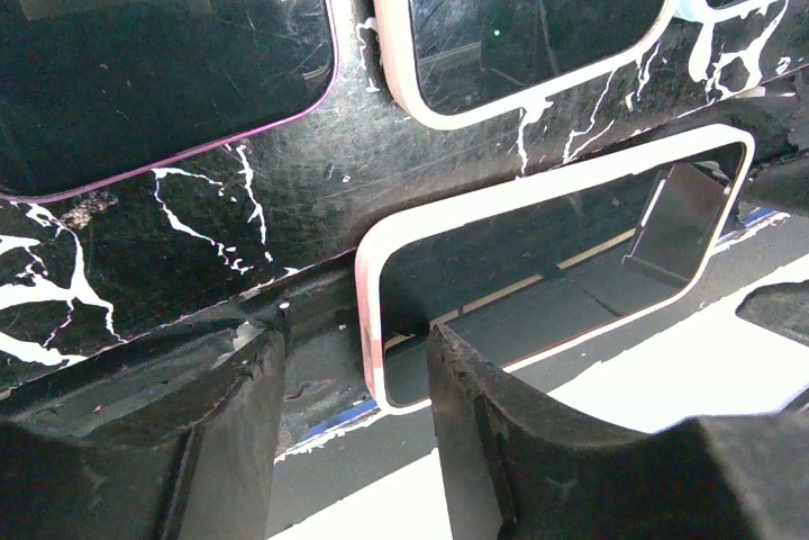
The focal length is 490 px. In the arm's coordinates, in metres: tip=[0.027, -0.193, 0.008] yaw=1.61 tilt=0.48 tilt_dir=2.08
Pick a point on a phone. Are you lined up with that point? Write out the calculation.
Phone: at (533, 261)
Spot straight below the gripper: (356, 332)
Gap right in the image ≈ 0.060 m
Gap up in the image ≈ 0.013 m
Image right, in the arm's axes = (cos(yaw), sin(yaw)) = (cos(1.61), sin(1.61)) = (-0.039, 0.999)
Image up, in the arm's axes = (-sin(yaw), cos(yaw)) = (-0.999, -0.039)
Move = gap right × image right + gap up × image up = 0.060 × (-0.039, 0.999) + 0.013 × (-0.999, -0.039) = (-0.015, 0.059) m
Goal = tip + move = (0.027, -0.193) + (-0.015, 0.059) = (0.012, -0.134) m
Length of the move = √((-0.015)² + 0.059²) = 0.061 m
Lined up (within 0.02 m)? 0.061 ≥ 0.02, so no
